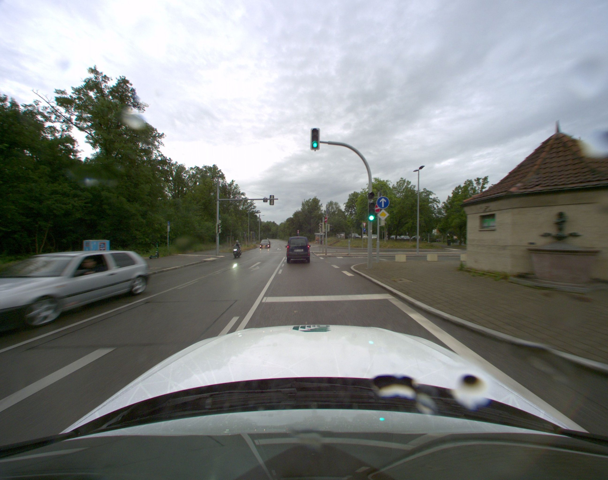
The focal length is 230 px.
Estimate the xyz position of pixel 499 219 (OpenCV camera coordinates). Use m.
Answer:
(6.28, -0.63, 7.45)

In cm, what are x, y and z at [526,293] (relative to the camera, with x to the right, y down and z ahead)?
(505, 126, 527)

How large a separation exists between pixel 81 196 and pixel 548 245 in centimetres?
3041

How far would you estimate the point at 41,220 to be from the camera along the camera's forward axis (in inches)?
678

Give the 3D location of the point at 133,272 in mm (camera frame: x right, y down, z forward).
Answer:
(-5127, 981, 6673)

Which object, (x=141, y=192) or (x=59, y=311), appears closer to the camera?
(x=59, y=311)

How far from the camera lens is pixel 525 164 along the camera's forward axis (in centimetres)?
803

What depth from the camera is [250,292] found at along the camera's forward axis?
22.0 feet

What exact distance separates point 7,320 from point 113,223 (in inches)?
874

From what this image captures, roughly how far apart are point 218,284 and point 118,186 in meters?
21.7

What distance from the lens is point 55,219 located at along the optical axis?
17.7 metres

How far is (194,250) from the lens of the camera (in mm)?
27734

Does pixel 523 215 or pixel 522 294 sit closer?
pixel 522 294

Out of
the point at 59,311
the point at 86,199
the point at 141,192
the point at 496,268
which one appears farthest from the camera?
the point at 141,192

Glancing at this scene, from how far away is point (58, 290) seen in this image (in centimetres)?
473

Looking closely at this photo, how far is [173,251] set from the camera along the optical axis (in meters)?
22.7

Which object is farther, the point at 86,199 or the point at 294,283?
the point at 86,199

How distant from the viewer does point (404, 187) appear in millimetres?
40126

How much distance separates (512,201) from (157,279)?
11689 mm

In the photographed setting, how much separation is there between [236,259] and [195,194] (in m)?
34.9

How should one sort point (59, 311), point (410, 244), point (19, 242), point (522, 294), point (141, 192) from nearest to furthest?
point (59, 311), point (522, 294), point (19, 242), point (141, 192), point (410, 244)

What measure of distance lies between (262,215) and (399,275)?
218 feet

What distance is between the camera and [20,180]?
1449 centimetres
